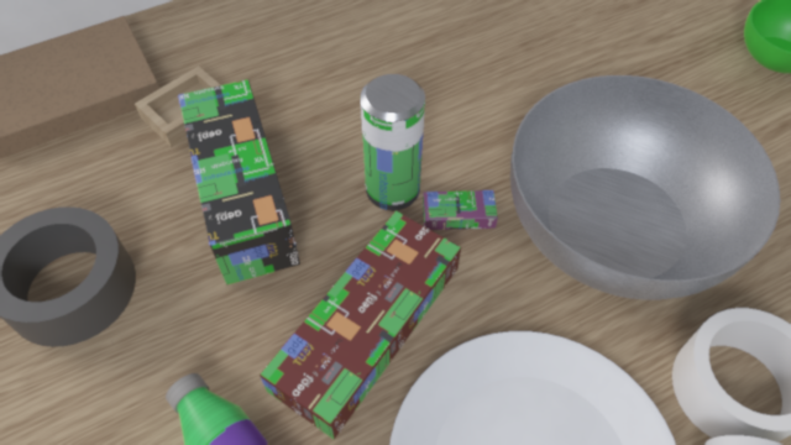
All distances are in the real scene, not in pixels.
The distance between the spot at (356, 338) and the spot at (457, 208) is 6.6 inches.
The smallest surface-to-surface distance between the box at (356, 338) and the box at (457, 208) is 0.7 inches.
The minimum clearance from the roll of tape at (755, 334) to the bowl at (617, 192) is 0.8 inches.
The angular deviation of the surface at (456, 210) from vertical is 90°.
